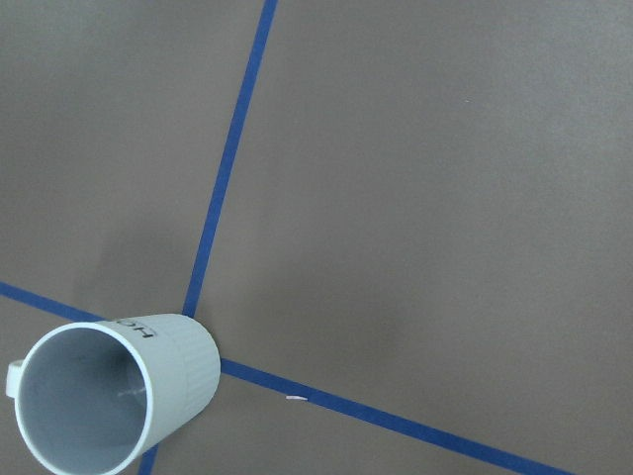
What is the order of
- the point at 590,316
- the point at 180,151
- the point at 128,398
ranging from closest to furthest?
the point at 590,316 < the point at 128,398 < the point at 180,151

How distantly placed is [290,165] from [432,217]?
0.349 feet

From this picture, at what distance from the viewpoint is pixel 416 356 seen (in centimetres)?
30.0

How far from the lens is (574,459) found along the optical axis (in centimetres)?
27.8

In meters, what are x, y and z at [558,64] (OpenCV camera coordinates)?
(0.157, -0.112, 0.298)

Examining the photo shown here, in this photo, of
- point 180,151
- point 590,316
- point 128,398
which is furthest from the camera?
point 180,151

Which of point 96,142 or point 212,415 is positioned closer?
point 212,415

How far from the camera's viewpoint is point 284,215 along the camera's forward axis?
0.327 meters

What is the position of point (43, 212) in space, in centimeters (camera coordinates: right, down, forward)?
(-22.0, -1.9, 36.6)

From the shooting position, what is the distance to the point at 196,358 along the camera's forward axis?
0.958 feet

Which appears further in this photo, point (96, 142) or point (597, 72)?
point (96, 142)

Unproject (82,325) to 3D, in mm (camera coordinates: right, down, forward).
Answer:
(-125, 47, 243)

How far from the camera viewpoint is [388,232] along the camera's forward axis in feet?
1.021

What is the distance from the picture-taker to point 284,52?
337 millimetres

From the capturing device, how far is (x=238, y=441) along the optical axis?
1.047ft

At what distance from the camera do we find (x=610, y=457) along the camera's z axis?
10.78 inches

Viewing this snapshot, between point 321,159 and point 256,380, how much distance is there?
0.162m

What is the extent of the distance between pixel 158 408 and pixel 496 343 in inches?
8.07

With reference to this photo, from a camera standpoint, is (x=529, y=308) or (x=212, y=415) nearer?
(x=529, y=308)

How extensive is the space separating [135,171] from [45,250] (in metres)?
0.097

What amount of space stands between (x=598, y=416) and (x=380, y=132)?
0.226 metres

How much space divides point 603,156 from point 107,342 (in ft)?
1.112

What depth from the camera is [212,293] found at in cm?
33.2
